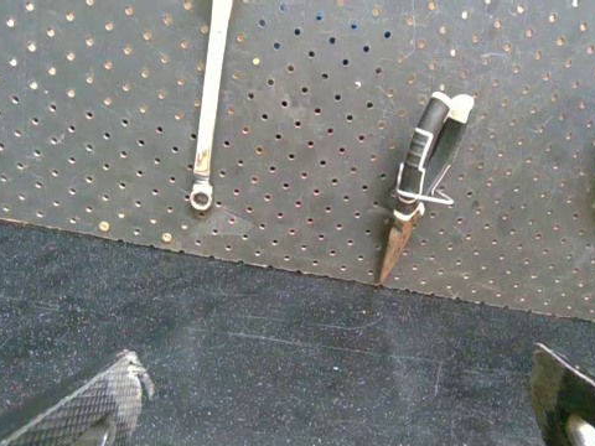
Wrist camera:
If you measured straight from the spot at pixel 277,349 to the spot at pixel 510,193 with a ruler, what would you get? Answer in cm.
Answer: 23.6 cm
How far is the spot at pixel 524,179 from me, looking through this camera? Answer in cm.
Answer: 33.1 cm
Checking: how far is the spot at pixel 510,193 from my camera right now? Answer in cm.
Answer: 33.7 cm
Pick the nearer of the spot at pixel 57,423 and the spot at pixel 47,32.
Answer: the spot at pixel 57,423
Does the spot at pixel 268,242 appear closer to the camera than the spot at pixel 277,349 in this picture? True or false?
Answer: false
Tell me how far it is between the spot at pixel 47,32 and the spot at pixel 524,179. Answer in cm.
Answer: 38.6 cm
Estimate the real-world distance between the spot at pixel 268,242 and the spot at pixel 57,423. Answer in cm.
Answer: 28.3 cm
